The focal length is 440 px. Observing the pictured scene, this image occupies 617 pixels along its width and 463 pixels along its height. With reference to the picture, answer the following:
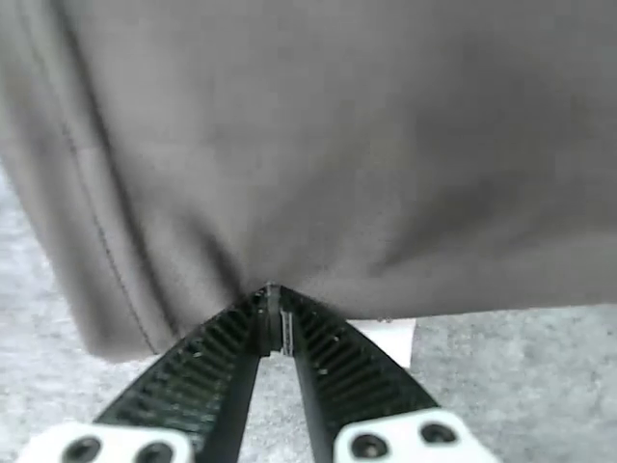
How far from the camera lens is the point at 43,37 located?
100 millimetres

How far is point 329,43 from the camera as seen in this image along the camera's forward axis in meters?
0.103

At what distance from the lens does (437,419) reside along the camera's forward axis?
76 mm

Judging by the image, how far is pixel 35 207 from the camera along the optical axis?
11.1 cm

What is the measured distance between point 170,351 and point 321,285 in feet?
0.143

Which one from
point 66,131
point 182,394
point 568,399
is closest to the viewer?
point 182,394

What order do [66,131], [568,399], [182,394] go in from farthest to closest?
[568,399]
[66,131]
[182,394]

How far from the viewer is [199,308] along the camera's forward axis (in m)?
0.123

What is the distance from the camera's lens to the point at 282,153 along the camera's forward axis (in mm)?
111

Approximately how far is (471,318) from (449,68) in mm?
65

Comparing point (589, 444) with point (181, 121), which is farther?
point (589, 444)

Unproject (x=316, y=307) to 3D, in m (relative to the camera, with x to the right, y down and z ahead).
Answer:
(0.005, 0.021, 0.113)

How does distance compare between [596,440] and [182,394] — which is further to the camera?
[596,440]

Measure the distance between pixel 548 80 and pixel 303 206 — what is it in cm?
6.6

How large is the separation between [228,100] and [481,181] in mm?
67

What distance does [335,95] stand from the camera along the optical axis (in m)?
0.106

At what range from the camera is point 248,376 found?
105 mm

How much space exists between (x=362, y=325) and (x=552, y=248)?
0.178ft

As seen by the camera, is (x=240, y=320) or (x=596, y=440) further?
(x=596, y=440)

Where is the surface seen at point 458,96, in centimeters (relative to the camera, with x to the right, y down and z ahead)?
(3.9, -3.2, 10.6)

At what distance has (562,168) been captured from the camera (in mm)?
111

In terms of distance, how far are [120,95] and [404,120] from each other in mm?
69

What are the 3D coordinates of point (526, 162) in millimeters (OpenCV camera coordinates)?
(58, -16, 111)
